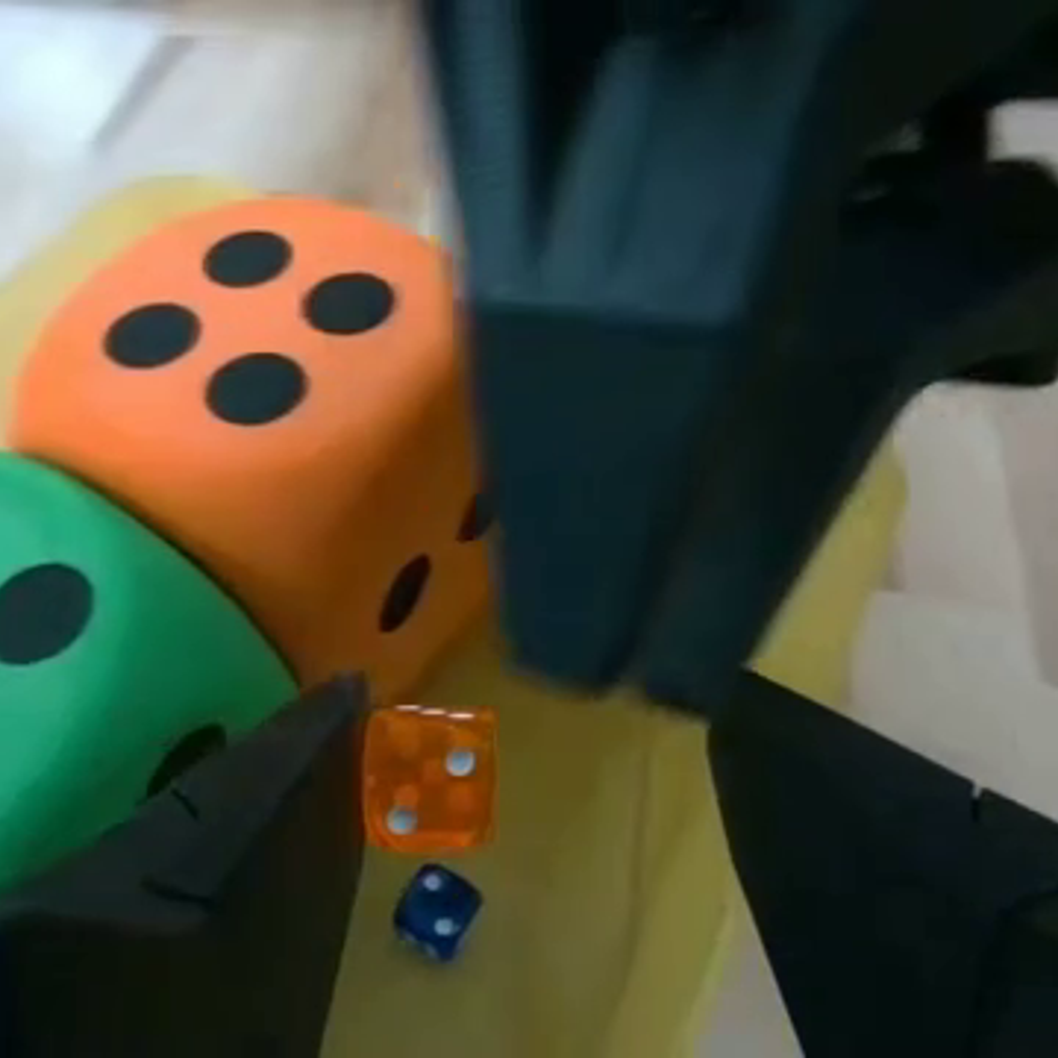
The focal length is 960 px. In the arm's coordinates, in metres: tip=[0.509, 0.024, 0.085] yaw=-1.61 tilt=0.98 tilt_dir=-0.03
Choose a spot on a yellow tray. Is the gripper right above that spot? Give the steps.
Yellow tray: at (586, 965)
Going straight down, the gripper lands at: (549, 702)
Error right in the image ~ 0.011 m
Error up in the image ~ -0.008 m
Image right, in the arm's axes = (cos(yaw), sin(yaw)) = (cos(-1.61), sin(-1.61)) = (-0.039, -0.999)
Image up, in the arm's axes = (-sin(yaw), cos(yaw)) = (0.999, -0.039)
Move = error right * image right + error up * image up = 0.011 * (-0.039, -0.999) + (-0.008) * (0.999, -0.039) = (-0.008, -0.011) m
Goal = tip + move = (0.509, 0.024) + (-0.008, -0.011) = (0.501, 0.013) m
Distance to move = sqrt((-0.008)**2 + (-0.011)**2) = 0.014 m
Lined up (within 0.02 m)? 0.014 < 0.02, so yes
